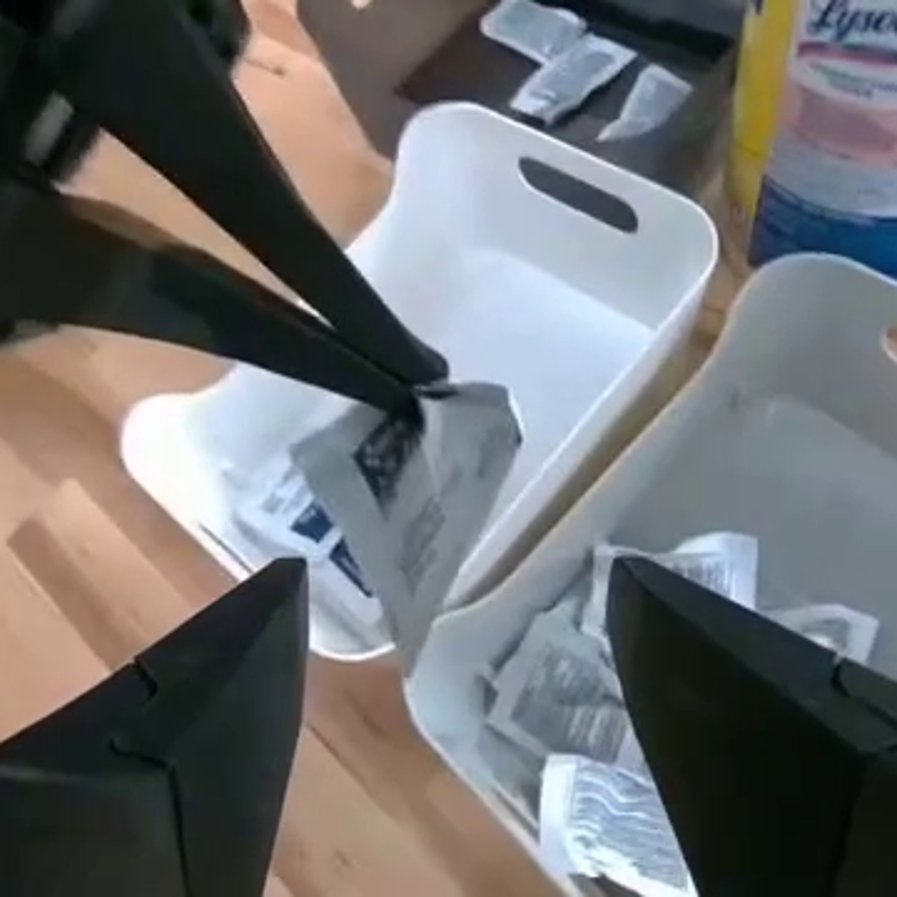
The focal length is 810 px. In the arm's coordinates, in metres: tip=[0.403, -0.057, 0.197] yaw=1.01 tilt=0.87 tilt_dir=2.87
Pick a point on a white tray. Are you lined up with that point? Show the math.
White tray: pixel (564, 237)
Where the gripper would land, going straight down: (606, 742)
Gap right in the picture ≈ 0.006 m, after correcting for the viewing angle (in raw pixels, the point is left of the landing spot)
Gap up in the picture ≈ 0.199 m
Picture right, in the arm's axes = (cos(yaw), sin(yaw)) = (cos(1.01), sin(1.01)) = (0.532, 0.847)
Picture up, in the arm's axes = (-sin(yaw), cos(yaw)) = (-0.847, 0.532)
Move = gap right · picture right + gap up · picture up = 0.006 · (0.532, 0.847) + 0.199 · (-0.847, 0.532) = (-0.165, 0.111) m
New position = tip + move = (0.403, -0.057) + (-0.165, 0.111) = (0.238, 0.054) m
Distance to move = √((-0.165)² + 0.111²) = 0.199 m
Lined up (within 0.02 m)? 0.199 ≥ 0.02, so no
